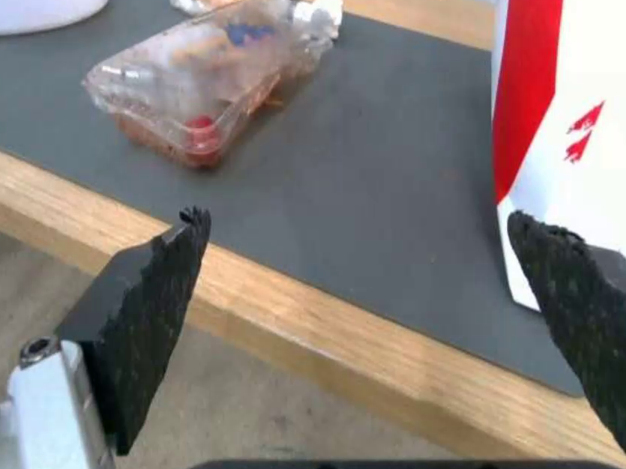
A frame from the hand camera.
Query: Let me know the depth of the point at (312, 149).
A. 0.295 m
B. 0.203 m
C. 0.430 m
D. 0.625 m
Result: A.
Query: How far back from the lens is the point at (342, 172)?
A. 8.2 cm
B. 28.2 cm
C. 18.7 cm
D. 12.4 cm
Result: B.
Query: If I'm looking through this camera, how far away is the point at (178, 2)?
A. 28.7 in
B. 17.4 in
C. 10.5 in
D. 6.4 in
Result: B.
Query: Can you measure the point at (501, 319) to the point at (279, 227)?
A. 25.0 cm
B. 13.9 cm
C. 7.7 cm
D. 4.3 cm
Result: B.
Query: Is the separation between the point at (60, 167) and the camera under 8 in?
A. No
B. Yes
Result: A.
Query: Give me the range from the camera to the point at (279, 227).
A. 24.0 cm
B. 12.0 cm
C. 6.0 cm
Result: A.
